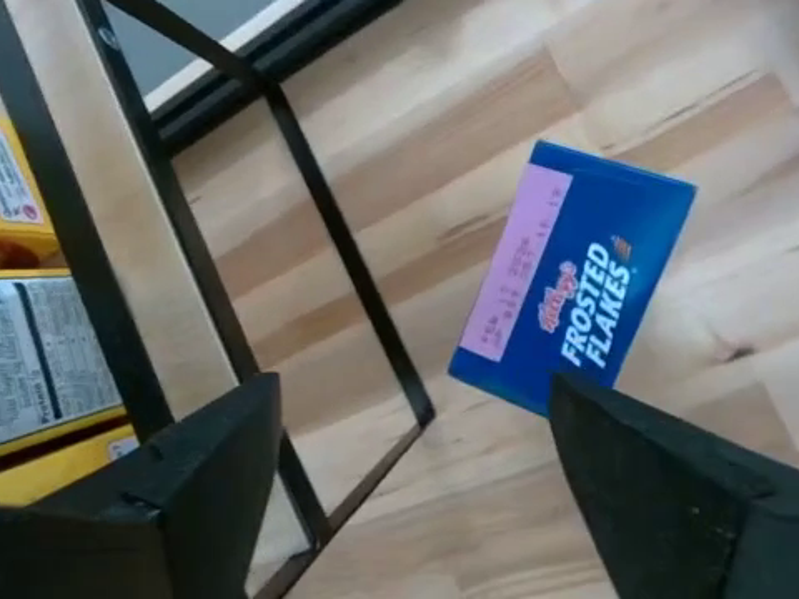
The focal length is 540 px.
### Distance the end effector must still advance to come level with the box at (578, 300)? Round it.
Around 0.04 meters to go.

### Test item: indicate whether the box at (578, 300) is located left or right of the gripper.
Right, as far as I can tell.

